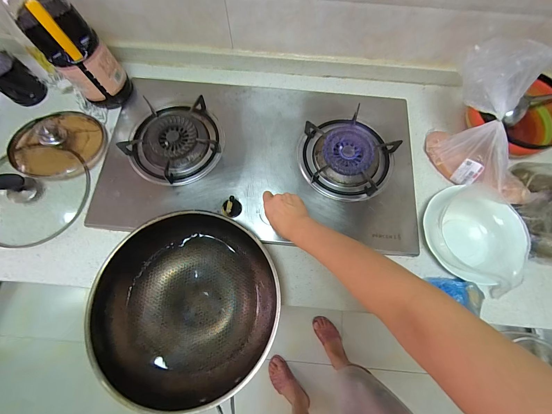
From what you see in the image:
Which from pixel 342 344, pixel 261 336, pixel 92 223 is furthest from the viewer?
pixel 342 344

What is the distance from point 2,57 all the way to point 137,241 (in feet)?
1.765

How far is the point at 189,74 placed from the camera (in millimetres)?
689

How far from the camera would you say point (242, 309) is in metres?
0.492

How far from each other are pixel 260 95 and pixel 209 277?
0.449 m

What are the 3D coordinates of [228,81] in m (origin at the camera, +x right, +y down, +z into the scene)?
(-0.123, -0.324, 0.677)

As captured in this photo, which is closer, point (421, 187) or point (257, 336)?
point (257, 336)

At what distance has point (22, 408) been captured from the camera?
3.790 feet

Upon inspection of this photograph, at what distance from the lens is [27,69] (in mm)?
626

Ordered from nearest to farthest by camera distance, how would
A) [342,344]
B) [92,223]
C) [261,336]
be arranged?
1. [261,336]
2. [92,223]
3. [342,344]

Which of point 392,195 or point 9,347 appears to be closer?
point 392,195

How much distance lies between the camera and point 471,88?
464 millimetres

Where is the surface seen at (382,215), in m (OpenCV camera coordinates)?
(0.232, 0.019, 0.573)

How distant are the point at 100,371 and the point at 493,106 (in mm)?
785

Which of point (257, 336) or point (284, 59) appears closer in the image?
point (257, 336)

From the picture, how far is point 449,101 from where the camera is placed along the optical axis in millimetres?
657

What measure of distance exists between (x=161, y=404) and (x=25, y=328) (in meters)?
1.324

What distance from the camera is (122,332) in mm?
468

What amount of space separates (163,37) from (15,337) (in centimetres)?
146.5

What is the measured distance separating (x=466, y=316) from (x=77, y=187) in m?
0.724

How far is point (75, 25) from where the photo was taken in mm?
519

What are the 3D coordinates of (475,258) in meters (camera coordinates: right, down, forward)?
(0.413, 0.107, 0.543)

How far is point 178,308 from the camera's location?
50.2 cm
